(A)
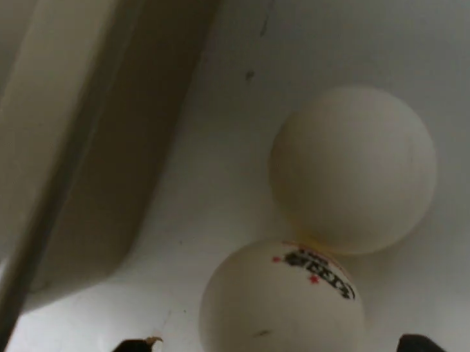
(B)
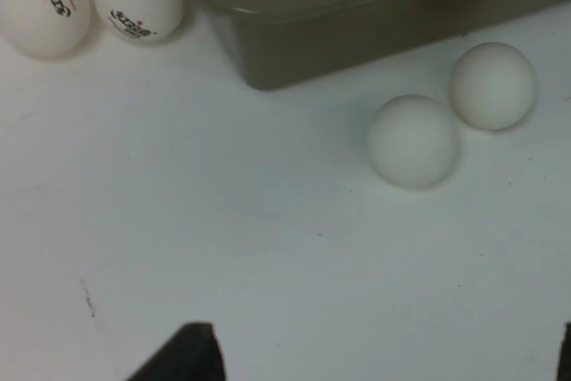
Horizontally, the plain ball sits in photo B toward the right.
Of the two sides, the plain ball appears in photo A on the right.
